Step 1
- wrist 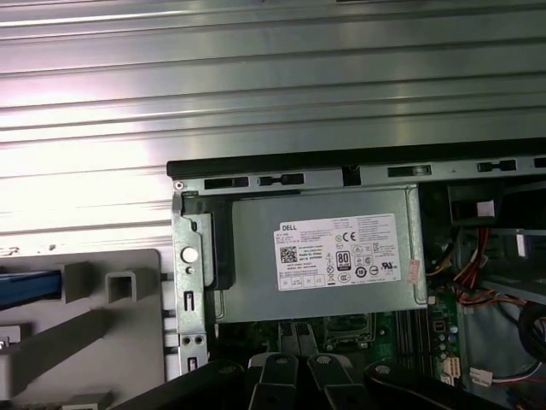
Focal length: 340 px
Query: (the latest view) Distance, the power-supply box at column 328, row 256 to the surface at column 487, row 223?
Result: Estimated: 11cm.
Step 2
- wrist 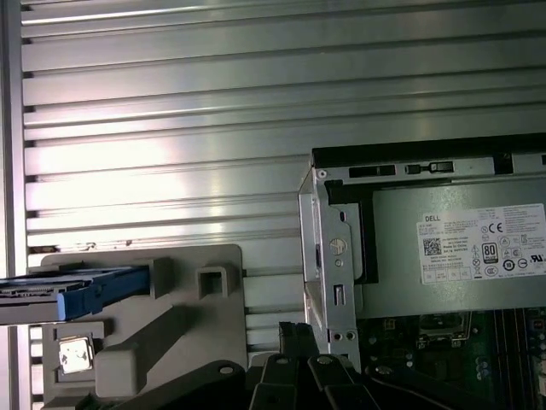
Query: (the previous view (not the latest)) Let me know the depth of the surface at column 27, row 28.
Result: Roughly 38cm.
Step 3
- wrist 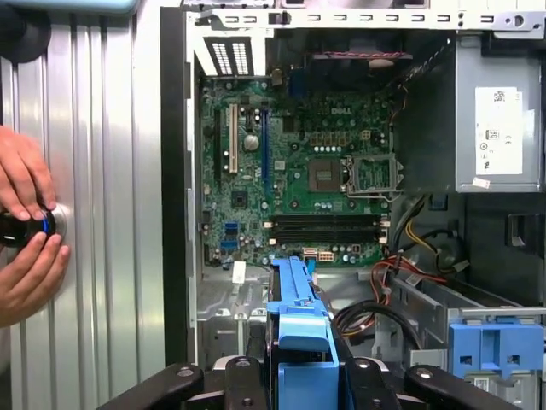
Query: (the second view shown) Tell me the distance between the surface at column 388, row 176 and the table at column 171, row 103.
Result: Looks like 27cm.
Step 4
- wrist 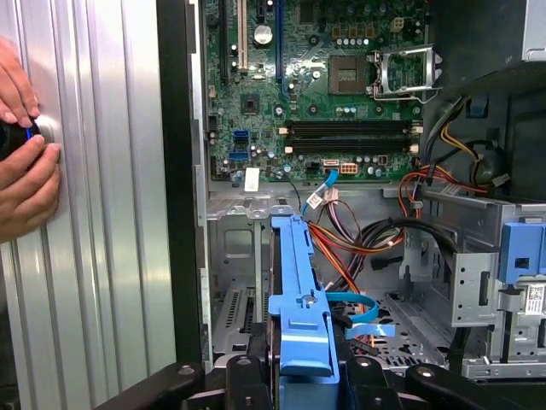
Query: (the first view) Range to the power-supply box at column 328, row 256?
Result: 21cm.
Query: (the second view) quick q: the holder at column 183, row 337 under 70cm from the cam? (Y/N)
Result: Y
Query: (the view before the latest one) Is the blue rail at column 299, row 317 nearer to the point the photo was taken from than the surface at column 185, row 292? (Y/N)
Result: Y
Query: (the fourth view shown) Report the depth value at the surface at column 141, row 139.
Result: Roughly 40cm from the viewpoint.
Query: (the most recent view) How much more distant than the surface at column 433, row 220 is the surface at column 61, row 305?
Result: Looks like 7cm.
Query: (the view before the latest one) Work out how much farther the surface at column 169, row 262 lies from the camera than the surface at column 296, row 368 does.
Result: 17cm farther.
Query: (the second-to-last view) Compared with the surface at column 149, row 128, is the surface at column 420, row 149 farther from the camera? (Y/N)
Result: N
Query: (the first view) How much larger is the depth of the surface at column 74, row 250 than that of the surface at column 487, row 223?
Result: The surface at column 74, row 250 is 16cm farther back.
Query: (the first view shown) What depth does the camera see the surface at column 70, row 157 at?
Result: I'd estimate 38cm.
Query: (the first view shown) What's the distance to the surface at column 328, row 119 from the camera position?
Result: 38cm or so.
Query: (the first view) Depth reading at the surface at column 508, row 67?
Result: Somewhere near 38cm.
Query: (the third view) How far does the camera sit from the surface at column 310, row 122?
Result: About 44cm from the camera.
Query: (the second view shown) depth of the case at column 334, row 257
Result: Looks like 19cm.
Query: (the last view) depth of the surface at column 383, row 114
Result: 38cm.
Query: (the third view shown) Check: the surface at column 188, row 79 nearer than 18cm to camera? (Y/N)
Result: N
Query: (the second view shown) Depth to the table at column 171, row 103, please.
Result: 37cm or so.
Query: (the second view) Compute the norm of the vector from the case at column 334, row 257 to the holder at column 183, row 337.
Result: Close to 24cm.
